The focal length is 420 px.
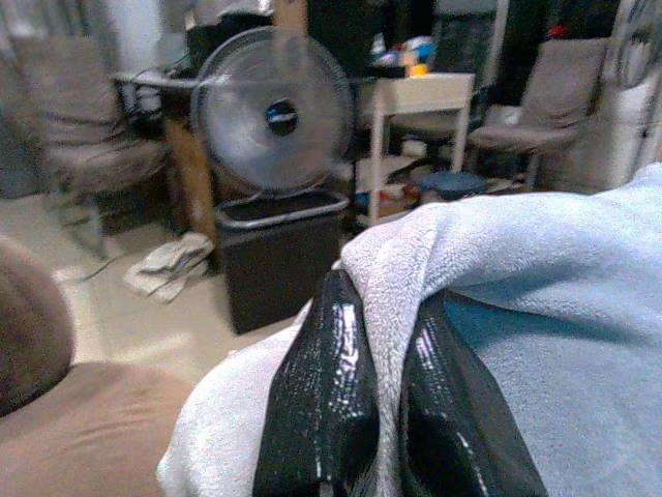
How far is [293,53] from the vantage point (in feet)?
3.658

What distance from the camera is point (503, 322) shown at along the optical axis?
0.102 meters

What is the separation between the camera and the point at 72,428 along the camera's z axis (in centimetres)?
49.0

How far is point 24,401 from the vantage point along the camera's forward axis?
21.21 inches

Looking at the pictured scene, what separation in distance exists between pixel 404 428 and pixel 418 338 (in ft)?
0.046

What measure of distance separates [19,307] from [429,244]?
601 millimetres

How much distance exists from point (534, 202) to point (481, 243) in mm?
29

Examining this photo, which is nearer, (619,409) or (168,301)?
(619,409)

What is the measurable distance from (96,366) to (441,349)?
67.7 centimetres

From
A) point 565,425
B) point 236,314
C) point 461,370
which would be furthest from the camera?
point 236,314

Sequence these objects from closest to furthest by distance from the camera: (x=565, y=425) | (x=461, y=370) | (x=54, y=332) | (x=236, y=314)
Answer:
(x=461, y=370) → (x=565, y=425) → (x=54, y=332) → (x=236, y=314)

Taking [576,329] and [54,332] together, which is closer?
[576,329]

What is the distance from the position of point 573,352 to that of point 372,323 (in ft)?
0.195

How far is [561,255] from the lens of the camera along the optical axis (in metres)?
0.100

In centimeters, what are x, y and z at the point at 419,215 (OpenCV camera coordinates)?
(1.9, -0.7, 9.6)

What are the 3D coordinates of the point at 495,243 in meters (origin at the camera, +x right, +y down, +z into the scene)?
(0.034, -0.001, 0.090)

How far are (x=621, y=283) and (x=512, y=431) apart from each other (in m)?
0.064

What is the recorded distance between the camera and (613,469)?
0.091 meters

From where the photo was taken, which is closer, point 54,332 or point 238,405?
point 238,405

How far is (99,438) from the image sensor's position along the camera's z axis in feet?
1.546

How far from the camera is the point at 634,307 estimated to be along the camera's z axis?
0.104 m

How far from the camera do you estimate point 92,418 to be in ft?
1.652

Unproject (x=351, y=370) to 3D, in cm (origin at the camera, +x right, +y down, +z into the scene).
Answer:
(0.2, 1.8, 6.3)
